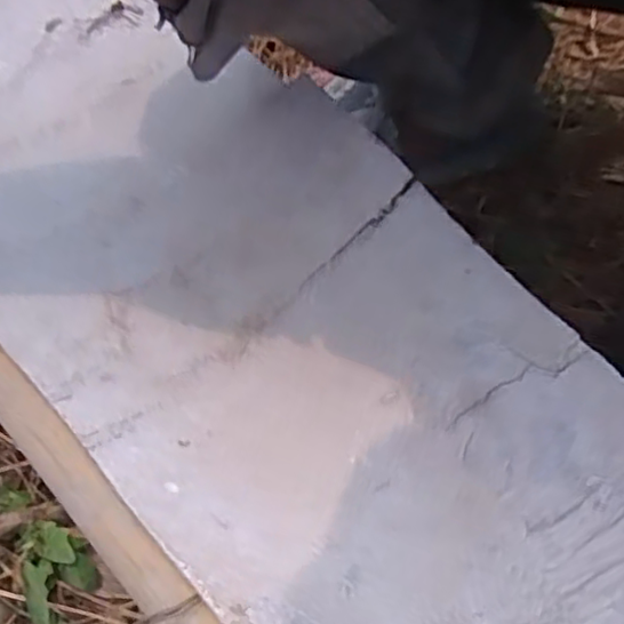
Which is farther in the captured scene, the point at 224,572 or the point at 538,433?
the point at 538,433

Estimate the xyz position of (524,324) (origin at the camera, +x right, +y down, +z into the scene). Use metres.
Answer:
(0.111, 0.011, 0.409)

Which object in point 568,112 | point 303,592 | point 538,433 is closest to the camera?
point 303,592

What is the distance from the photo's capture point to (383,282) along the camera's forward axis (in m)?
0.42

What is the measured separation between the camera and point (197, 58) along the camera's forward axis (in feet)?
1.37

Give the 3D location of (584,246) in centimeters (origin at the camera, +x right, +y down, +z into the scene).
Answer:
(21.3, -4.4, 63.1)

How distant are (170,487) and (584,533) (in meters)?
0.20

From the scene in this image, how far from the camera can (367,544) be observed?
0.34 meters

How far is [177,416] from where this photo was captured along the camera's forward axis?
0.37 meters

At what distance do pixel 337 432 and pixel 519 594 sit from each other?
11.7 centimetres

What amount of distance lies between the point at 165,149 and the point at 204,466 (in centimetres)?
20.9

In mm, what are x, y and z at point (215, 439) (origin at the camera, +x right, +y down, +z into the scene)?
(-49, 66, 364)

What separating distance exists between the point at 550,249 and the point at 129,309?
36.5 centimetres

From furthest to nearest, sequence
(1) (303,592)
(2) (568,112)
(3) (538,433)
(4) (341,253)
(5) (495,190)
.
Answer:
(2) (568,112) > (5) (495,190) > (4) (341,253) > (3) (538,433) > (1) (303,592)

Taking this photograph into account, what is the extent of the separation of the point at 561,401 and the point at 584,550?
77mm

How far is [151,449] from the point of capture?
35.6 centimetres

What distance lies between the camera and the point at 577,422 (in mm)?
384

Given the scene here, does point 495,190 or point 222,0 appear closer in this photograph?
point 222,0

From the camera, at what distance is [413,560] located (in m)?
0.34

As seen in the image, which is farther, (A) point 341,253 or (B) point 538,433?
(A) point 341,253

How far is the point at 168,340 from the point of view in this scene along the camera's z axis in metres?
0.40

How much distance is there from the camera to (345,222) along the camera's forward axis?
0.43m

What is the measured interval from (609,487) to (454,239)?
15.6cm
